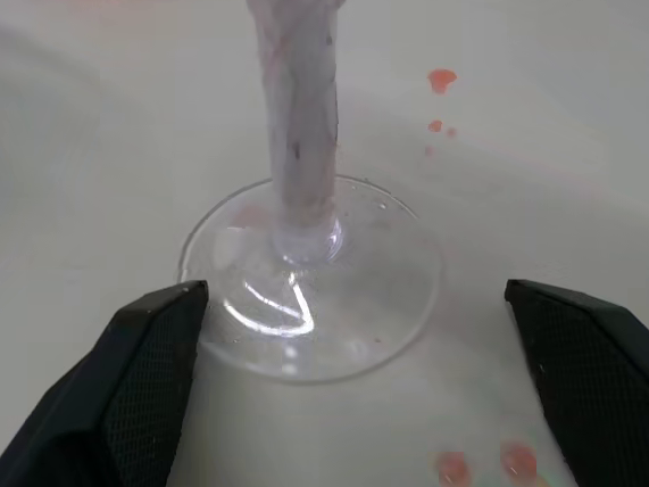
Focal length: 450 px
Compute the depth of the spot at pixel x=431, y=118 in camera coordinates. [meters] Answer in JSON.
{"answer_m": 0.164}

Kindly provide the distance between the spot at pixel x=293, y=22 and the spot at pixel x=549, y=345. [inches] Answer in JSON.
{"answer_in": 2.8}

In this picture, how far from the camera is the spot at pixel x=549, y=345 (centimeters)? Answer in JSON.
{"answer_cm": 8.5}

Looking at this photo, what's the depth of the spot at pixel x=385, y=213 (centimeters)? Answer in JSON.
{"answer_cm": 12.5}

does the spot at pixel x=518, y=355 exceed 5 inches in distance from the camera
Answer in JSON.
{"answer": false}

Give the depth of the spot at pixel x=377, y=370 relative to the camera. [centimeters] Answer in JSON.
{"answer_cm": 10.0}

